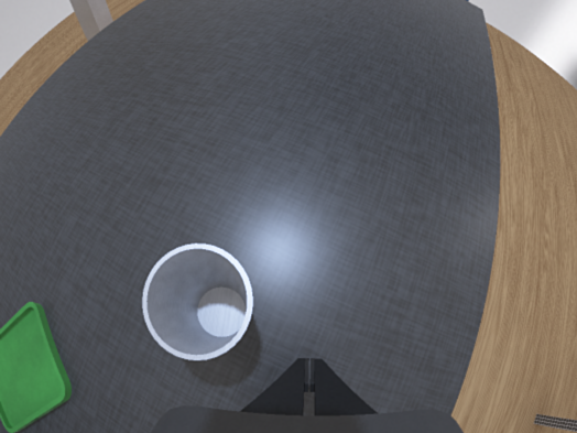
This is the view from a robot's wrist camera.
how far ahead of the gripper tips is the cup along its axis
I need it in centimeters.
About 7 cm

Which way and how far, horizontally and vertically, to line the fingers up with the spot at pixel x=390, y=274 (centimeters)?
7 cm right / 2 cm up

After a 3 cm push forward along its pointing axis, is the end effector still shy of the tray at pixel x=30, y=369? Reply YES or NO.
NO

